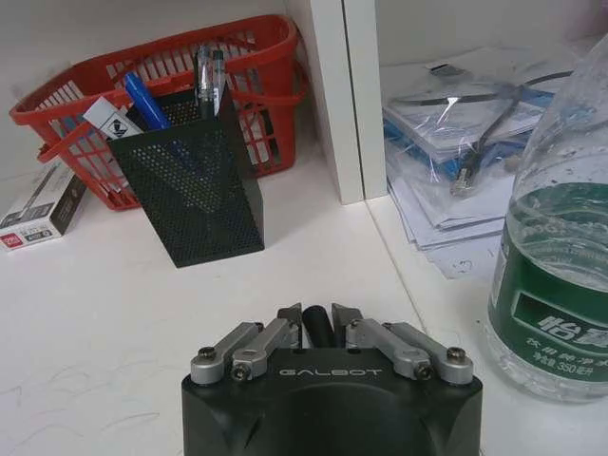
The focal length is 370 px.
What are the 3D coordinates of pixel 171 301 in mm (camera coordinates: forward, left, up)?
(263, 90, -50)

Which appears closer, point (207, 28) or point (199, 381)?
point (199, 381)

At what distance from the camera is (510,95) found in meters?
0.319

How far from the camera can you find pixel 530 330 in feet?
0.459

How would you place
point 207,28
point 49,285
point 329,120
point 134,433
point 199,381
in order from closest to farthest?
point 199,381
point 134,433
point 329,120
point 49,285
point 207,28

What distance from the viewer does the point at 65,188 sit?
391mm

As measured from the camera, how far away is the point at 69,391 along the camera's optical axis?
8.70 inches

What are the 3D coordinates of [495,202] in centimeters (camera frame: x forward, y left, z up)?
(25.1, -13.4, 1.9)

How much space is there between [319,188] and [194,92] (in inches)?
5.13

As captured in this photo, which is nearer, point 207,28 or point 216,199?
point 216,199

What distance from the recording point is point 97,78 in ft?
1.378

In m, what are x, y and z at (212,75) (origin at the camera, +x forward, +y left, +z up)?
(0.262, 0.061, 0.110)

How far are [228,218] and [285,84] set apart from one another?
0.424 feet

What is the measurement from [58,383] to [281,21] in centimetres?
36.5

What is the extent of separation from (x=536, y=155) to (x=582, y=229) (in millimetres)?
26

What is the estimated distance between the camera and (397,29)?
0.450m

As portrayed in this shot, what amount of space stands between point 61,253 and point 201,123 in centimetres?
21.7

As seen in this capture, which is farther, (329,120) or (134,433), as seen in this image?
(329,120)

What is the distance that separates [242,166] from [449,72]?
0.266m

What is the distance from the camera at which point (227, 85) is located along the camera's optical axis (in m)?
0.272

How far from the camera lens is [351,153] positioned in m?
0.278

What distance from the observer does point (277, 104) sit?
0.305 meters

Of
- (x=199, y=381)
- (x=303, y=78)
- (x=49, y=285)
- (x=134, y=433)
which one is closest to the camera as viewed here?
(x=199, y=381)
